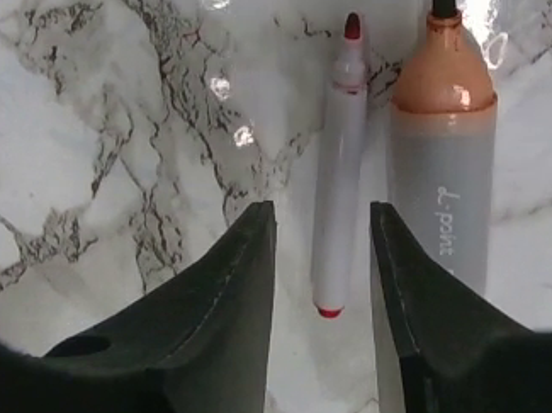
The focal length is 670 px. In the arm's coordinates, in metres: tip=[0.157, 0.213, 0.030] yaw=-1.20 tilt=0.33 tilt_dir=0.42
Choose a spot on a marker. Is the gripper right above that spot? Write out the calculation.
Marker: pixel (347, 92)
Spot straight below the gripper: (325, 172)
Error right in the image ≈ 0.006 m
Error up in the image ≈ 0.023 m
Image right, in the arm's axes = (cos(yaw), sin(yaw)) = (cos(-1.20), sin(-1.20)) = (0.362, -0.932)
Image up, in the arm's axes = (-sin(yaw), cos(yaw)) = (0.932, 0.362)
Move = error right × image right + error up × image up = 0.006 × (0.362, -0.932) + 0.023 × (0.932, 0.362) = (0.024, 0.003) m
Goal = tip + move = (0.157, 0.213) + (0.024, 0.003) = (0.181, 0.216) m
Length of the move = √(0.024² + 0.003²) = 0.024 m
Lined up (within 0.02 m)? 0.024 ≥ 0.02, so no
